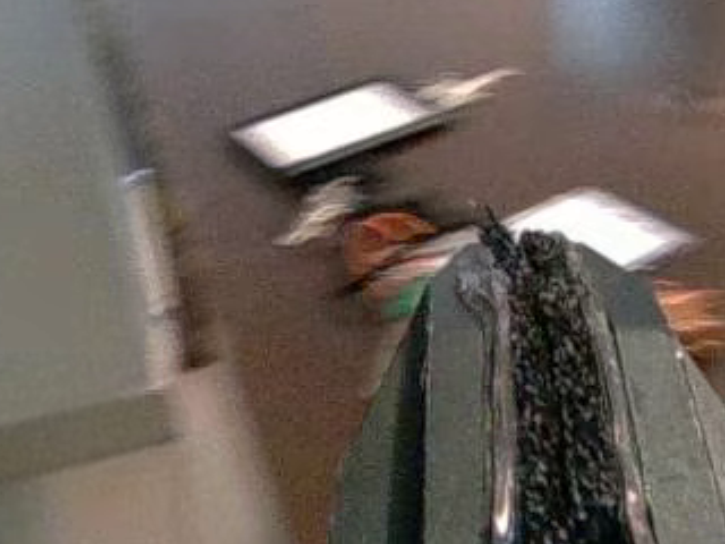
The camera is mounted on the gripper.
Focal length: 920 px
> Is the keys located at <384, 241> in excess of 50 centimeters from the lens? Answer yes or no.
No
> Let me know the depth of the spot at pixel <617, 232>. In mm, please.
About 372 millimeters
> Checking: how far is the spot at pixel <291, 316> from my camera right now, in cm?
About 34.9 centimeters
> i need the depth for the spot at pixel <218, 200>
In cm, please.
About 41.5 centimeters
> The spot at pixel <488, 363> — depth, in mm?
About 83 millimeters
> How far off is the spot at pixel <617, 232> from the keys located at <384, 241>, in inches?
About 3.8 inches
